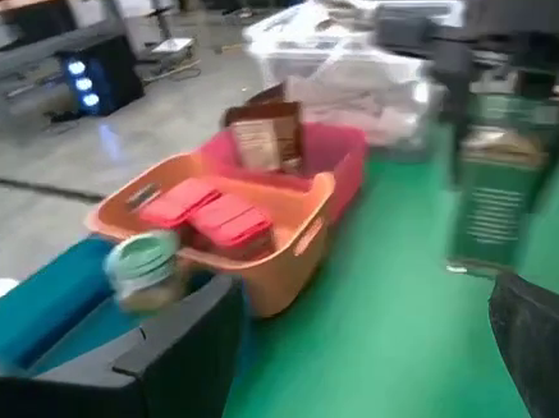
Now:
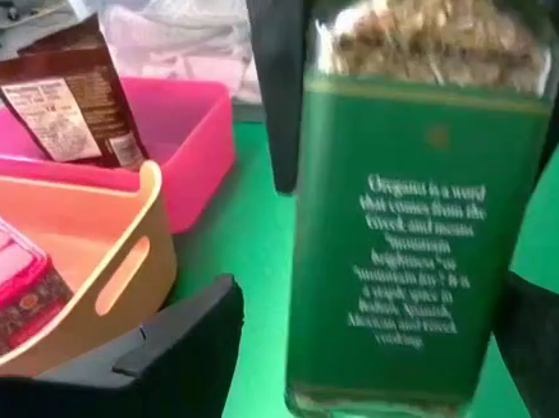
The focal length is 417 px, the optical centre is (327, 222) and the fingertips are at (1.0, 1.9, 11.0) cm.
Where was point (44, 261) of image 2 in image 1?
[269, 220]
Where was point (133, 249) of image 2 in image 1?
[314, 223]
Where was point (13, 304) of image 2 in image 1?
[254, 241]
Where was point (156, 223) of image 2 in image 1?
[326, 210]
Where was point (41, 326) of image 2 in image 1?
[268, 254]
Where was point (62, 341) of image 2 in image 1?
[274, 265]
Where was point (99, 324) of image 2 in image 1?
[292, 260]
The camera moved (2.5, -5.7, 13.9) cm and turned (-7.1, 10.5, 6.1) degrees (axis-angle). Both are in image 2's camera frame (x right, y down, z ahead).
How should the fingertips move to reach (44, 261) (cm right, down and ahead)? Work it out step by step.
Same point in image 1: (269, 220)
Lens distortion: small
With the camera's turn undone = (269, 220) rotated by (7.1, -10.5, -6.1) degrees = (185, 177)
Parallax in x = 185 - 44 = 141 px
Pixels from centre = 185 - 327 = -142 px
Depth = (focal length * move right - pixels from centre * move ahead) / parallax = (417 * 2.5 - (-142) * 13.9) / 141 = (1042.5 - (-1973.8)) / 141 = 3016.3 / 141 = 21.4 cm
Right of the camera: about -14.8 cm
Down from the camera: about 2.0 cm
From the fingertips = (right, down, depth) - fingertips = (-14.8, 2.0, 21.4) - (1.0, 1.9, 11.0) = (-15.8, 0.1, 10.4) cm
Between the fingers? no
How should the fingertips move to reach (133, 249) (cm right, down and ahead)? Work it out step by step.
Same point in image 1: (314, 223)
Lens distortion: small
With the camera's turn undone = (314, 223) rotated by (7.1, -10.5, -6.1) degrees = (233, 176)
Parallax in x = 233 - 133 = 100 px
Pixels from centre = 233 - 327 = -94 px
Depth = (focal length * move right - pixels from centre * move ahead) / parallax = (417 * 2.5 - (-94) * 13.9) / 100 = (1042.5 - (-1306.6)) / 100 = 2349.1 / 100 = 23.5 cm
Right of the camera = (x - centre x) * depth / focal length = (133 - 327) * 23.5 / 417 = -10.9 cm
Down from the camera = (y - centre y) * depth / focal length = (249 - 222) * 23.5 / 417 = 1.5 cm
From the fingertips = (right, down, depth) - fingertips = (-10.9, 1.5, 23.5) - (1.0, 1.9, 11.0) = (-11.9, -0.4, 12.5) cm
Between the fingers? no
